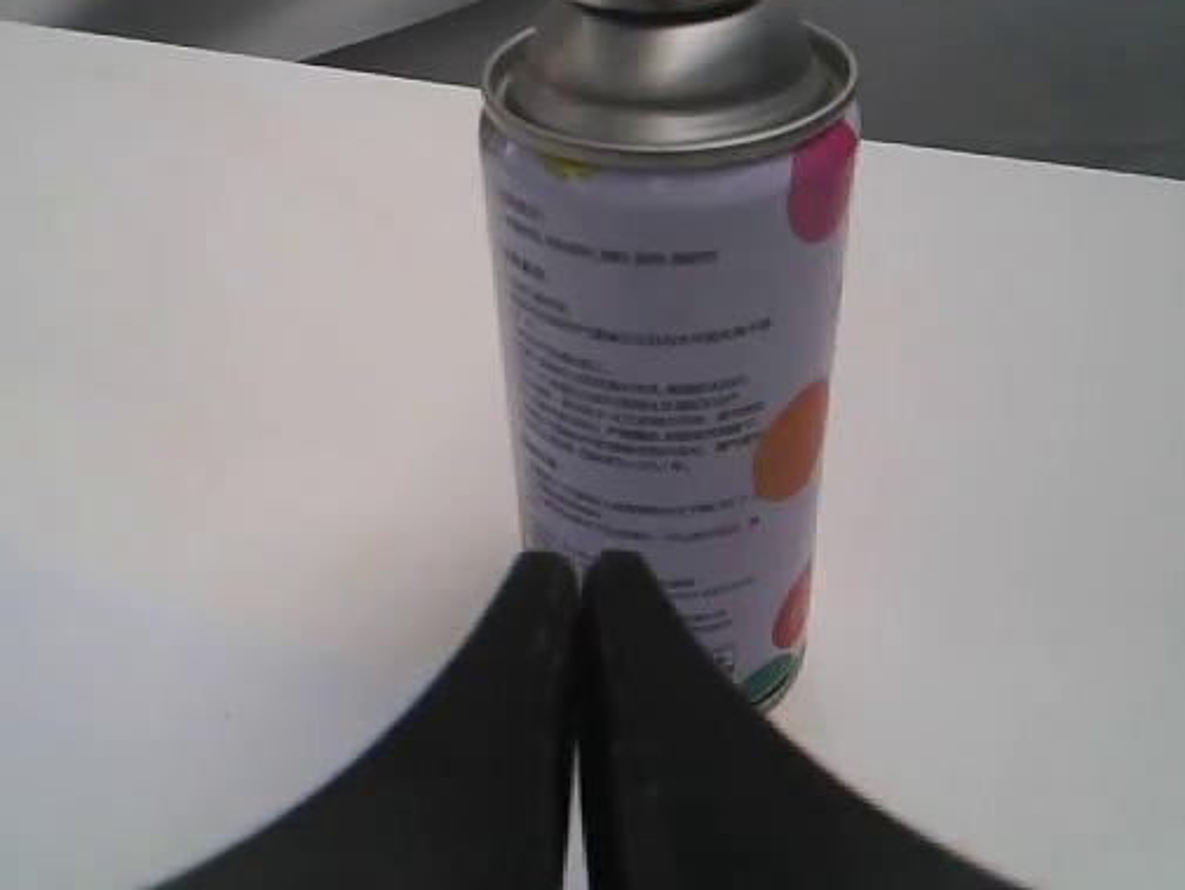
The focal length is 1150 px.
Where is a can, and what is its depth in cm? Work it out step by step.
Location: (672, 325)
Edges: (494, 256), (840, 292)
Size in the image = sqrt((840 - 494)^2 + (292 - 256)^2) = 348 px
Physical size ≈ 5.6 cm
Distance from the camera = focal length * physical size / size in the image = 1150 * 5.6 / 348 = 18.5 cm
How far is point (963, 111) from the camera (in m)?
0.72
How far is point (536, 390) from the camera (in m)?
0.19
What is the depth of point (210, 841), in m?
0.22
